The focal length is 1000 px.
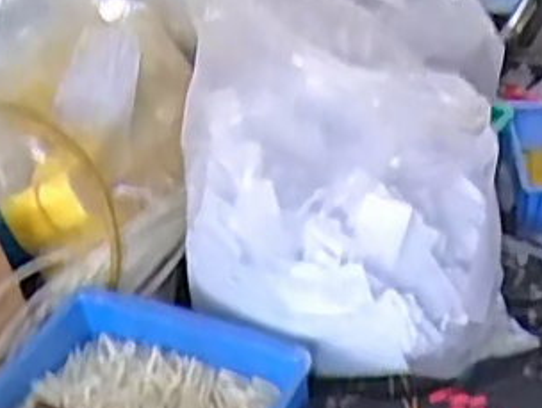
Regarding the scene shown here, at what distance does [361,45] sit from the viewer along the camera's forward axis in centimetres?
74.5

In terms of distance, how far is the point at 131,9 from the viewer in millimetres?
903

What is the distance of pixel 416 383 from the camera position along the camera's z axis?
2.360 ft

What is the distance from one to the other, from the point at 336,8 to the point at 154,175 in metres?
0.222

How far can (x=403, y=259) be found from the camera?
683 millimetres

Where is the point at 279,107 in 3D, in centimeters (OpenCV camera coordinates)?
(0.6, -6.9, 73.3)

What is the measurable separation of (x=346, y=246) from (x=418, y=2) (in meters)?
0.206

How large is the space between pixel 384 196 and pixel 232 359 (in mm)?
166

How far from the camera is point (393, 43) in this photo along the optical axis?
2.464ft

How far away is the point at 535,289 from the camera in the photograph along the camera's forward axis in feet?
2.656

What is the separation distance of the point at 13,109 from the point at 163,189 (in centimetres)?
13.5

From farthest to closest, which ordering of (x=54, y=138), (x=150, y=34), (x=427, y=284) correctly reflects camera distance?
(x=150, y=34)
(x=54, y=138)
(x=427, y=284)

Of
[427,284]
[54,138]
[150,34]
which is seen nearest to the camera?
[427,284]

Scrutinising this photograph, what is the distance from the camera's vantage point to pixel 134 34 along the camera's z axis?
900 millimetres

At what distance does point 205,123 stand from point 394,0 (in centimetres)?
16.9

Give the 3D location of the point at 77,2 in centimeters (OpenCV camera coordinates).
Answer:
(-16.4, -17.1, 89.6)

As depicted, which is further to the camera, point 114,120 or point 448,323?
point 114,120

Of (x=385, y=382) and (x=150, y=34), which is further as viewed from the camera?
(x=150, y=34)

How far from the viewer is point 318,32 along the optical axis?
730mm

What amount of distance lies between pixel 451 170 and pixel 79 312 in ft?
0.988

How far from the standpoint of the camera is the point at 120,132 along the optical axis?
834 millimetres

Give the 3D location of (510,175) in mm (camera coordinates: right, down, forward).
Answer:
(232, -28, 962)
